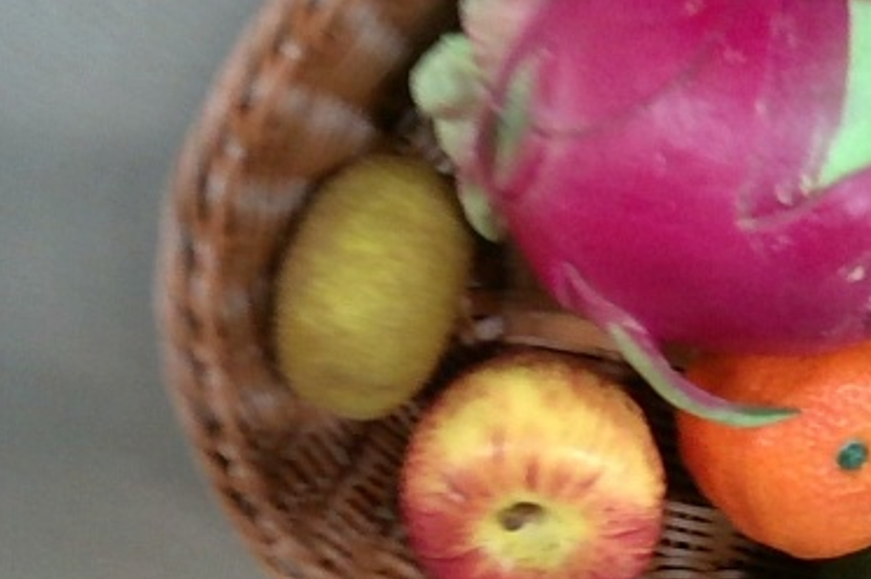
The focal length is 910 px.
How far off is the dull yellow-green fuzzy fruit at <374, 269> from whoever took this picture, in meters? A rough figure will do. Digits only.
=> 0.21
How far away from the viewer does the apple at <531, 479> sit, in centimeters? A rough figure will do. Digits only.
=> 22
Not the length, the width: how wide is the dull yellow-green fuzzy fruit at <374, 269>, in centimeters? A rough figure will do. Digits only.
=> 4
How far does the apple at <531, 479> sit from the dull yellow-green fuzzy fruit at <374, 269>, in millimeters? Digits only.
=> 64
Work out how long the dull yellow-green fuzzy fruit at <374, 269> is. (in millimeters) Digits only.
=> 65
